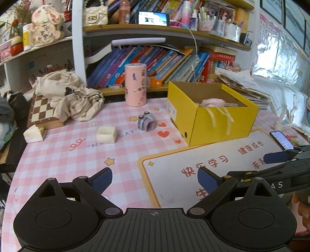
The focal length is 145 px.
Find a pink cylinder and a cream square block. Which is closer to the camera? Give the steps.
Pink cylinder: at (135, 85), depth ≈ 51.5 cm
Cream square block: at (106, 134), depth ≈ 36.9 cm
Compare the depths: 36.9 < 51.5
Answer: cream square block
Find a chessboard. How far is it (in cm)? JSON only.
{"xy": [41, 112], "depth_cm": 39.3}
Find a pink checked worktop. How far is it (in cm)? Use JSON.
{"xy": [64, 157], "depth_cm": 32.6}
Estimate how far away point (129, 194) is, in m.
0.265
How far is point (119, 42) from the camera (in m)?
0.462
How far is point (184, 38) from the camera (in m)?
0.664
